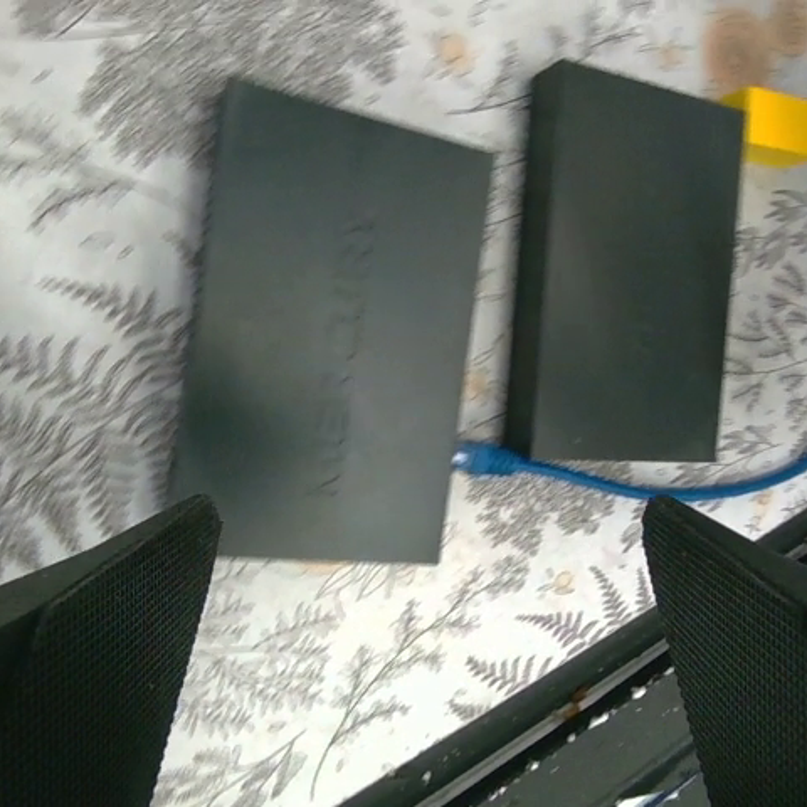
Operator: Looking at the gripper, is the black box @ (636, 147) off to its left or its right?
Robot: Right
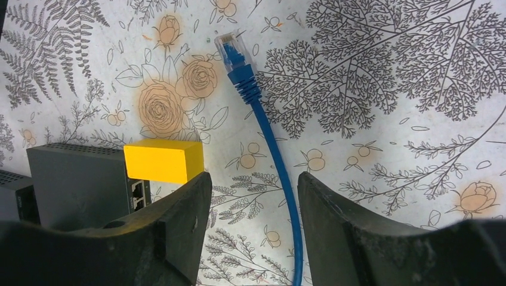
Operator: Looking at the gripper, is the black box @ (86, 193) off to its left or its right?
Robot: Left
